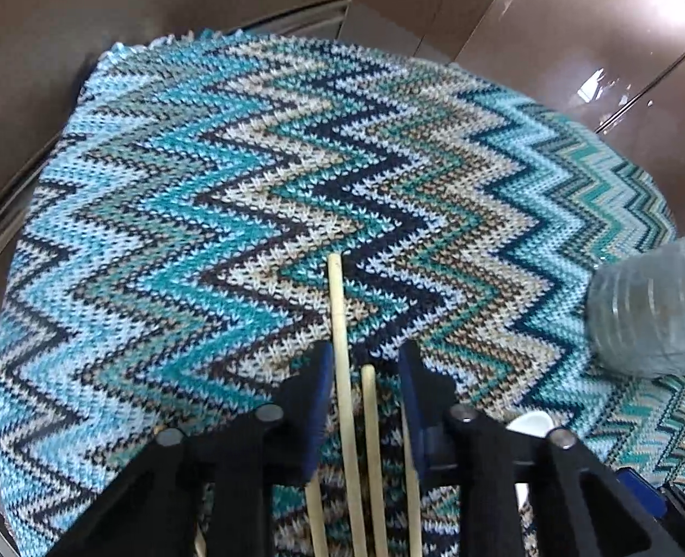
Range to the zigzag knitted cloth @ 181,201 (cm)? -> It's about 14.3 cm away.
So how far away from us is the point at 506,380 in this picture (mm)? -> Depth: 151 mm.
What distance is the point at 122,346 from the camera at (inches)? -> Close to 4.8 in.
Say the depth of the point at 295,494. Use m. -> Maybe 0.120 m.
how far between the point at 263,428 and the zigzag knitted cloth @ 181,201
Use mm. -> About 114 mm apart.
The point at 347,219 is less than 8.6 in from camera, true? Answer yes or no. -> yes
